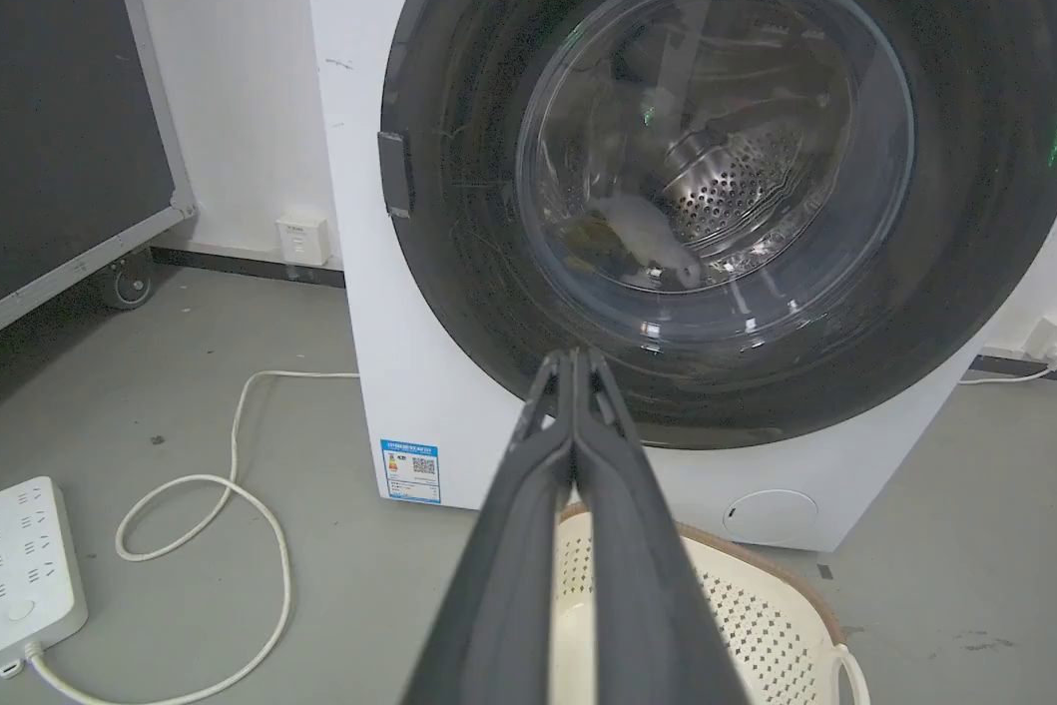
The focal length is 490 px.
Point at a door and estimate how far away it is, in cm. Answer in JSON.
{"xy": [983, 216], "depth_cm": 34.3}
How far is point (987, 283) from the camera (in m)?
0.362
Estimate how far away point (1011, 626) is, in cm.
61.1
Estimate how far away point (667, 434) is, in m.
0.472
